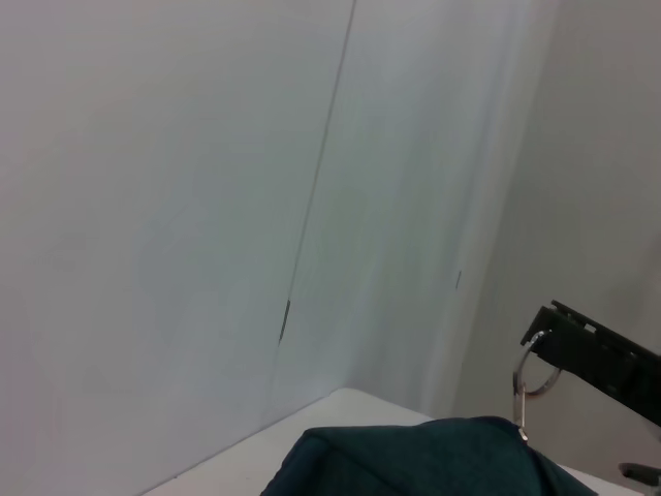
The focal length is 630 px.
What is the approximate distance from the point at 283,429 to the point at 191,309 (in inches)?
9.87

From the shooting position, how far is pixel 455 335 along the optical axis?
150.5 cm

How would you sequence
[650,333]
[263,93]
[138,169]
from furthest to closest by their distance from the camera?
[650,333], [263,93], [138,169]

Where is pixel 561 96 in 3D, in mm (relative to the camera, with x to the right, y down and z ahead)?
(602, -393, 1610)

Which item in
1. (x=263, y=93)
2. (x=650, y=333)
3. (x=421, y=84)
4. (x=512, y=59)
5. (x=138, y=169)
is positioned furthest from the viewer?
(x=650, y=333)

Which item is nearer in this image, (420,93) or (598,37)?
(420,93)

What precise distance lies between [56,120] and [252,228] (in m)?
0.228

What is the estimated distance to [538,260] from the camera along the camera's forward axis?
1643 millimetres

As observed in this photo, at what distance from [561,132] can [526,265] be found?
0.348 meters

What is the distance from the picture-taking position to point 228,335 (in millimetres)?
559

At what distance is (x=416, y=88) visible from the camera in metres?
0.816

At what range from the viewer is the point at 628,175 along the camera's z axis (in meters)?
1.559

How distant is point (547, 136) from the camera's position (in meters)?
1.625

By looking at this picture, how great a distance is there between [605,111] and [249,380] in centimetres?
131.7

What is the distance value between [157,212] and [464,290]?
1.114 meters

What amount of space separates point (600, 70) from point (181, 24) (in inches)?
56.51

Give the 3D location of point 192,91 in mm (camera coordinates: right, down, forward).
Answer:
(-89, -109, 431)

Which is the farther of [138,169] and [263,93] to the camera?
[263,93]

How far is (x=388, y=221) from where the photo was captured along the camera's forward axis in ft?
2.805

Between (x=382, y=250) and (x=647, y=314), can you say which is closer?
(x=382, y=250)

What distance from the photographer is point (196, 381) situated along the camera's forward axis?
53.2 cm

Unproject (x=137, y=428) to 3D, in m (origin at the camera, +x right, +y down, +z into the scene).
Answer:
(-0.140, 0.133, 0.477)

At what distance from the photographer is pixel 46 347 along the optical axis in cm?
37.6
